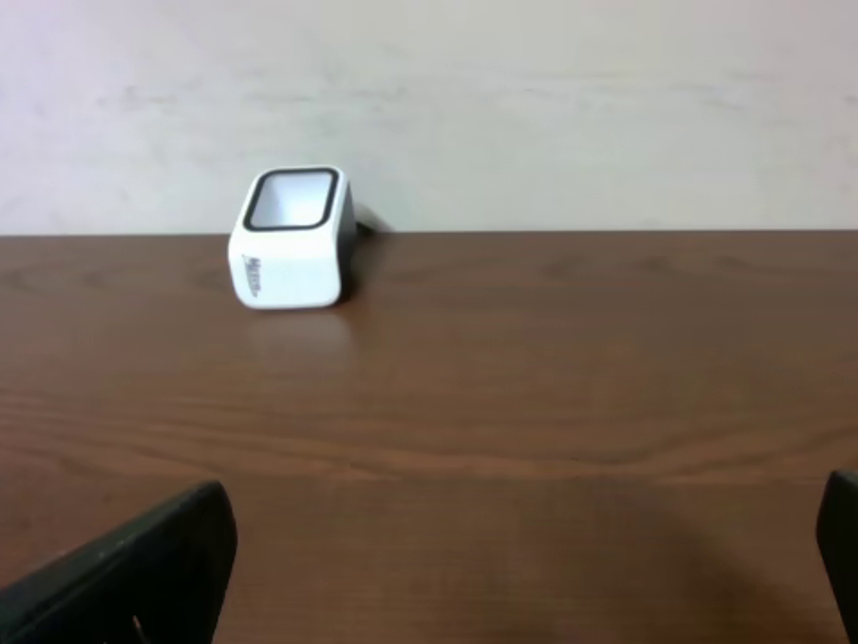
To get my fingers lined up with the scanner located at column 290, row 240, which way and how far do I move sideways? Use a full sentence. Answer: The side-to-side move that centers the gripper on the scanner located at column 290, row 240 is 7.1 inches to the left.
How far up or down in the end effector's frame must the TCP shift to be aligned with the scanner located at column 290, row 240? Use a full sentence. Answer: The TCP, moving up or down in the tool frame to center on the scanner located at column 290, row 240, needs to go 2.4 inches down.
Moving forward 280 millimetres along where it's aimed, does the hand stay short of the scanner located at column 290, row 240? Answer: yep
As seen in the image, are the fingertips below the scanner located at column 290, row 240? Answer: Yep.
